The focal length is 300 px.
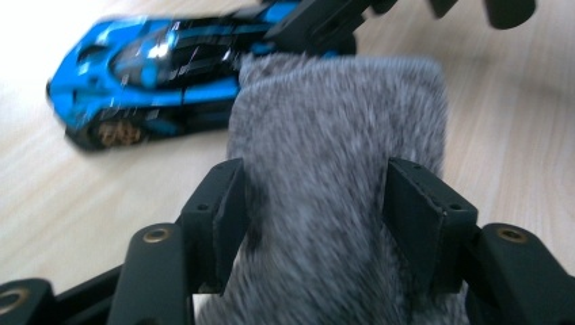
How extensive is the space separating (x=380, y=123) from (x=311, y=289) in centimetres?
6.1

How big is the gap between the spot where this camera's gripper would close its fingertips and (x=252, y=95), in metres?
0.042

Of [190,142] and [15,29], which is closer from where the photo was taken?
[190,142]

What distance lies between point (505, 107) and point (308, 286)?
0.177m

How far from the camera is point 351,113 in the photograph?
0.107m

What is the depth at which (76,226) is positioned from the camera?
0.408 feet

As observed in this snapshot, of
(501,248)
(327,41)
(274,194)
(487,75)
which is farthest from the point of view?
(487,75)

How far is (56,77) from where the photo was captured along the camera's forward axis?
14.1 centimetres

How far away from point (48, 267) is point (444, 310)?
14.3 centimetres

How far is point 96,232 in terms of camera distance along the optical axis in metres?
0.124

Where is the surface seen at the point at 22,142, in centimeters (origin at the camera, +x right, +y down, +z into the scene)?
(-12.9, -1.0, 14.2)

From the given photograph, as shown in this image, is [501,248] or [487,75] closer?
[501,248]

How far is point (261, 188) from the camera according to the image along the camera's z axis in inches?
3.94

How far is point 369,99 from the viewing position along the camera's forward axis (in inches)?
4.35

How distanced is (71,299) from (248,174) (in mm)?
60

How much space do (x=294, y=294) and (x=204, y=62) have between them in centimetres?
10.8

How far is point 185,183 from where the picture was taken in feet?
0.454

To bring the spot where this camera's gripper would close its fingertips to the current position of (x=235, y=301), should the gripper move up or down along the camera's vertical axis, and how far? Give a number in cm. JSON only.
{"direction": "down", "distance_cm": 3.4}

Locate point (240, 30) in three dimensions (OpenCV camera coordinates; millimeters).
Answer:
(-23, -65, 145)

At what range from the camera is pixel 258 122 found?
4.43 inches

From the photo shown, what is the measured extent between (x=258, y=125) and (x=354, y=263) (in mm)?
59

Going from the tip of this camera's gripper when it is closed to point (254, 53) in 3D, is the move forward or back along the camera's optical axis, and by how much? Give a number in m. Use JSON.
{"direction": "forward", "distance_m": 0.030}

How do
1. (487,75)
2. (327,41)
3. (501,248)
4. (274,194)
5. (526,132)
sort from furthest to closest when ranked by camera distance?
(487,75)
(526,132)
(327,41)
(274,194)
(501,248)

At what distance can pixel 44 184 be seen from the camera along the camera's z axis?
0.132m

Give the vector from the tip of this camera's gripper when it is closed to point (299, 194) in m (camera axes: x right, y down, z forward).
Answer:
(-0.006, 0.003, -0.019)

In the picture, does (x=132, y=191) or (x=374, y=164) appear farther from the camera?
(x=132, y=191)

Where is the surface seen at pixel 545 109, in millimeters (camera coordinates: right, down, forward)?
(163, -34, 185)
